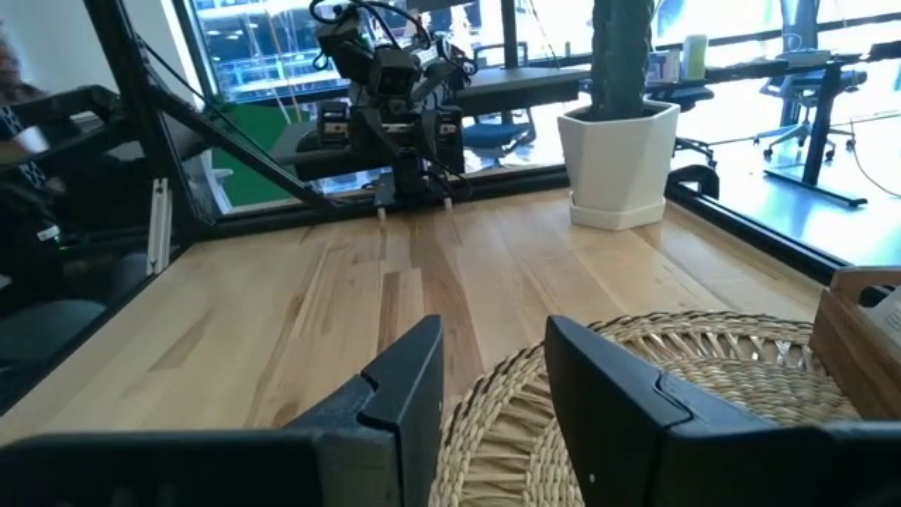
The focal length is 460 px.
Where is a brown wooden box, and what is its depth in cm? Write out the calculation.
Position in the image: (855, 349)
Edge pixels: (855, 268), (855, 407)
Apparent size = 407 − 268 = 139 px
True size ≈ 8.8 cm
Depth = focal length × true size ÷ apparent size = 460 × 8.8 ÷ 139 = 29.1 cm
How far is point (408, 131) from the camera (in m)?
0.59
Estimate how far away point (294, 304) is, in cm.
49.9
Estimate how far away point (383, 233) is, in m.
0.67
